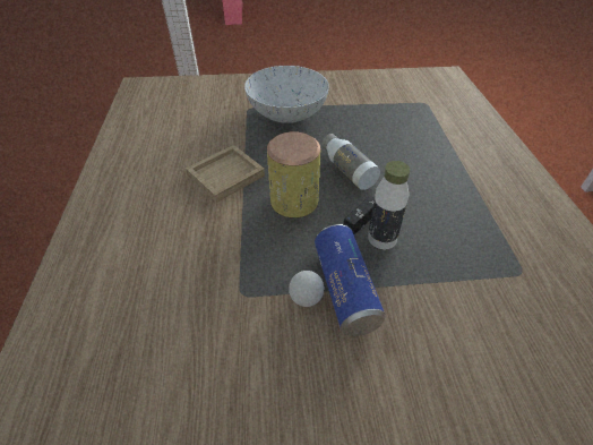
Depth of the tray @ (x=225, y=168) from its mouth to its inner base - 0.009 m
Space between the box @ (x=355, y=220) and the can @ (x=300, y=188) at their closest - 0.055 m
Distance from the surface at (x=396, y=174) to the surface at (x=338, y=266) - 0.130 m
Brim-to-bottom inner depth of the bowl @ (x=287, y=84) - 0.062 m
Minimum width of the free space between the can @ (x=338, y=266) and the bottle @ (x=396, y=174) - 0.030 m
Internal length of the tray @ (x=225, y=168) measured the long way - 0.079 m
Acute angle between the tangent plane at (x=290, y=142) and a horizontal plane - 0°
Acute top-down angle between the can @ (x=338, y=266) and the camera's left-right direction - 78°
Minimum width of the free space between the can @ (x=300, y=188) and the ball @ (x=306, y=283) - 0.112 m
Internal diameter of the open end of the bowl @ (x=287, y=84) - 0.157 m
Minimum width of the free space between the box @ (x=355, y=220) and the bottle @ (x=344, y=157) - 0.033 m
